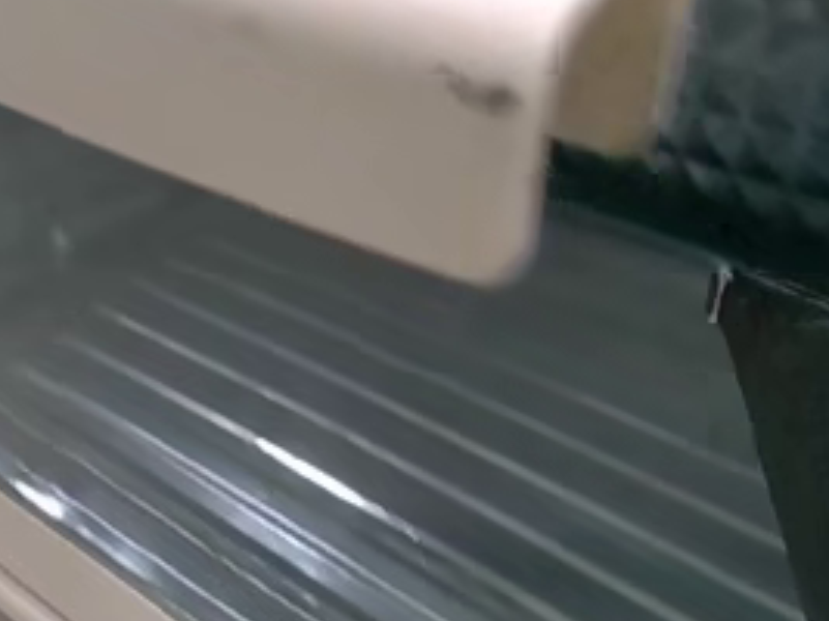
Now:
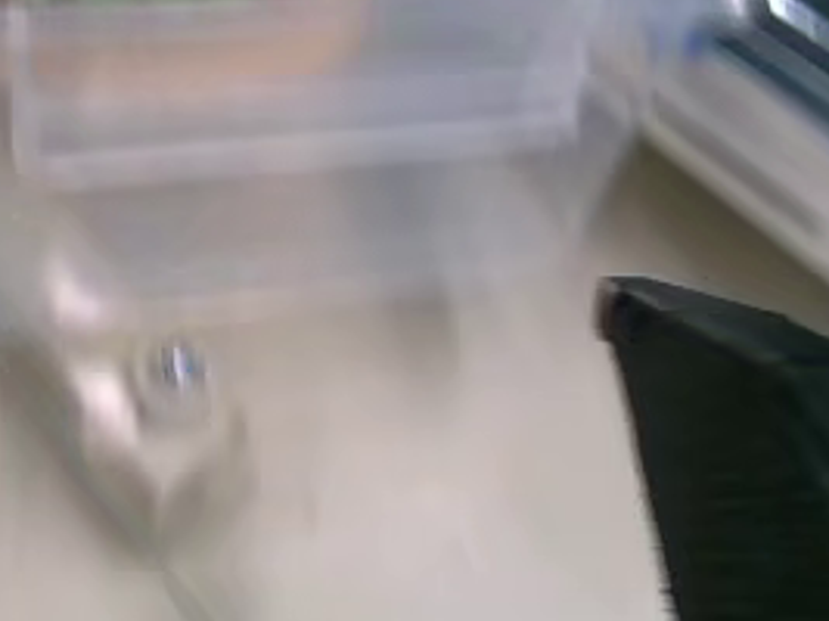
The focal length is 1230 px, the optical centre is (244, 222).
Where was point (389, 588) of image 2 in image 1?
out of view
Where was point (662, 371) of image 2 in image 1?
on the gripper
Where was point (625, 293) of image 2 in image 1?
on the gripper
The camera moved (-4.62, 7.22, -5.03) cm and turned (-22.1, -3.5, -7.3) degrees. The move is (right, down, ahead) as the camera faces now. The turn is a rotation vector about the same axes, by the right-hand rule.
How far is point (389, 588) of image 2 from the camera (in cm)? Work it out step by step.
Match in image 1: out of view, so can't triangulate
Depth ~ 19.9 cm
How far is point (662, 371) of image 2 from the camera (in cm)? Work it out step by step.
Match in image 1: it moves with the camera, so can't triangulate
Depth ~ 9.2 cm
